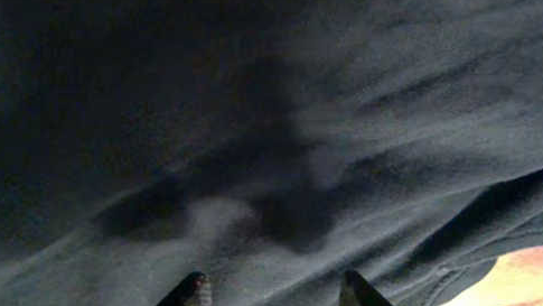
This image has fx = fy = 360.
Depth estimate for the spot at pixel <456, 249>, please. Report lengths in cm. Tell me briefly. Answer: 13.1cm, roughly.
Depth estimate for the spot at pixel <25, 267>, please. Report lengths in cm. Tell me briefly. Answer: 10.3cm, roughly.
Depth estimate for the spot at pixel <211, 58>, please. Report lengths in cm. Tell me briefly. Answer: 9.4cm, roughly.
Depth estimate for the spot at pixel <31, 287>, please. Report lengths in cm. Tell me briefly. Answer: 10.7cm, roughly.
